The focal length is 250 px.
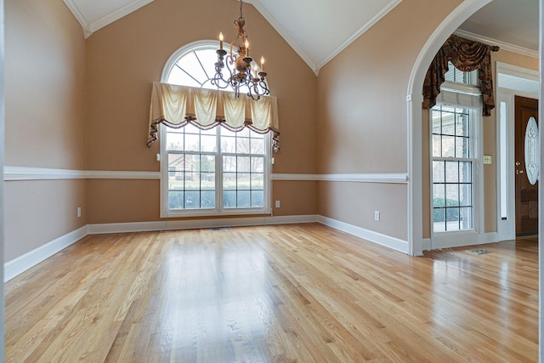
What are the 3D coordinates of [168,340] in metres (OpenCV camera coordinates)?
(-0.54, 0.83, 1.32)

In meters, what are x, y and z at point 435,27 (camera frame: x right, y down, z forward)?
(1.66, -1.56, 2.56)

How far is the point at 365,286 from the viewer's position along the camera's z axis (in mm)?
1987

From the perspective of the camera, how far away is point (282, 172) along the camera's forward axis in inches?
184

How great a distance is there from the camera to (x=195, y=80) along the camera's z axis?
4.24 metres

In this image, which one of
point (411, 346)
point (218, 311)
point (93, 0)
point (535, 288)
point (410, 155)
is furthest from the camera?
point (93, 0)

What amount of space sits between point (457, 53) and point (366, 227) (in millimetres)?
2413

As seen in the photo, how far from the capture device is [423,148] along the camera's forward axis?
3.04 metres

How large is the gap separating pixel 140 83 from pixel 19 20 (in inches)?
67.6

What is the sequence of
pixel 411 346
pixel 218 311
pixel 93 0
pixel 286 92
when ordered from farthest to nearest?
pixel 286 92
pixel 93 0
pixel 218 311
pixel 411 346

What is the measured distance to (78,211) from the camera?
343cm

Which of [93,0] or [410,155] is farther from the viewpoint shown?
[93,0]

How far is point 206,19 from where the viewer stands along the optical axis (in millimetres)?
4230

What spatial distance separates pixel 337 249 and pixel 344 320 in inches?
60.3

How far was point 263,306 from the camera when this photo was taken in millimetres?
1674

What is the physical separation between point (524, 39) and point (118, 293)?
543 cm

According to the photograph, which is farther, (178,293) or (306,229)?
(306,229)

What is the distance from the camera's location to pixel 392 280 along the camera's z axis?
6.87ft

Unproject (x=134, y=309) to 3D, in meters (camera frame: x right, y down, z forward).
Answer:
(-0.88, 0.82, 1.63)

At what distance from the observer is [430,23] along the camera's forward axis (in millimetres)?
2604

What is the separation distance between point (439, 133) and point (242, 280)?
2.97m

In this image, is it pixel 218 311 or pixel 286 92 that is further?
pixel 286 92

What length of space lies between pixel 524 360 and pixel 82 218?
452 cm
